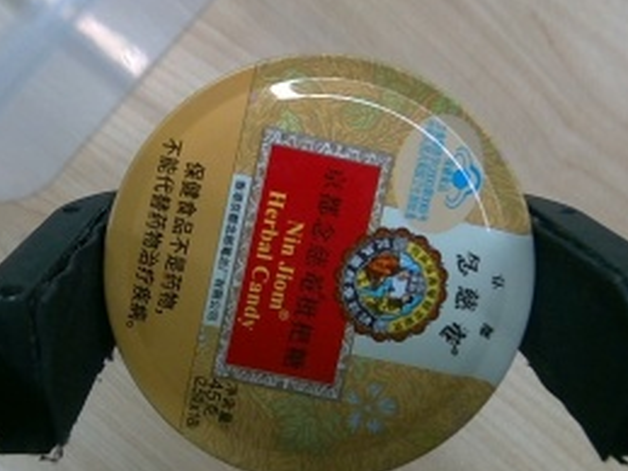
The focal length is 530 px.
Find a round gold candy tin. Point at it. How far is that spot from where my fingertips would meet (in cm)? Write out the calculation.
Where the fingertips would meet: pixel (307, 229), depth: about 11.2 cm
Round gold candy tin: pixel (321, 253), depth: about 7.8 cm
Forward = object depth - fingertip depth = 7.8 - 11.2 = -3.4 cm
Right of the fingertips: about -0.1 cm
Down from the fingertips: about 0.1 cm
Total distance = sqrt(forward^2 + right^2 + down^2) = sqrt((-3.4)^2 + (-0.1)^2 + 0.1^2) = 3.4 cm
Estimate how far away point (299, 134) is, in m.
0.078
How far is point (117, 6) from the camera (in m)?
0.229
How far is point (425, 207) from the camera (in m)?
0.078
